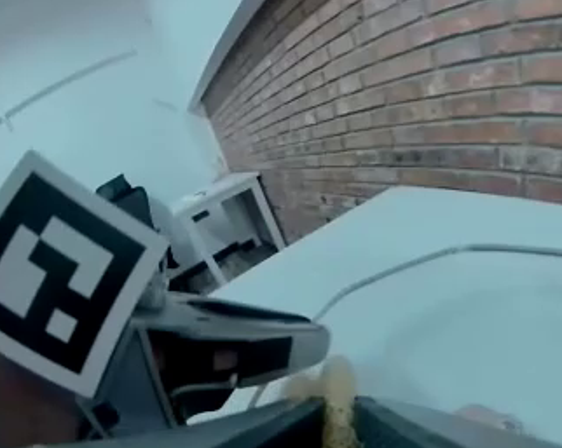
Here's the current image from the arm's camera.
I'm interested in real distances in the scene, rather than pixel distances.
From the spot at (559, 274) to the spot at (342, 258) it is 0.288 m.
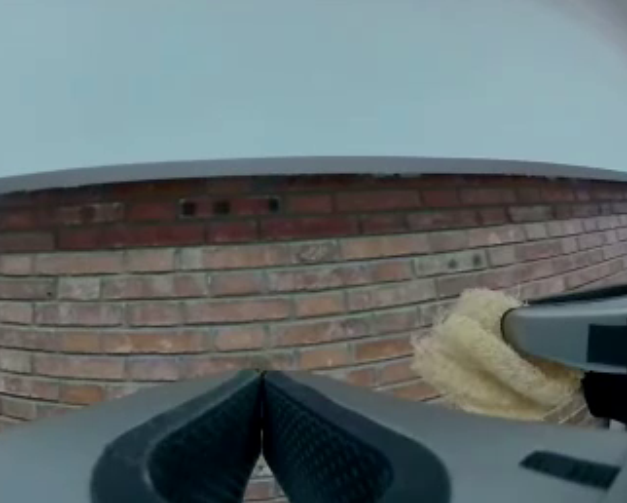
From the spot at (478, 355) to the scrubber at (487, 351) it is 0.007 m.
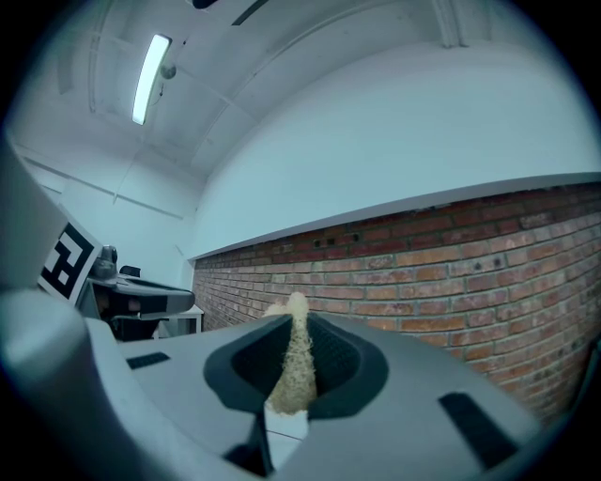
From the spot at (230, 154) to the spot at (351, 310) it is 2.406 m.
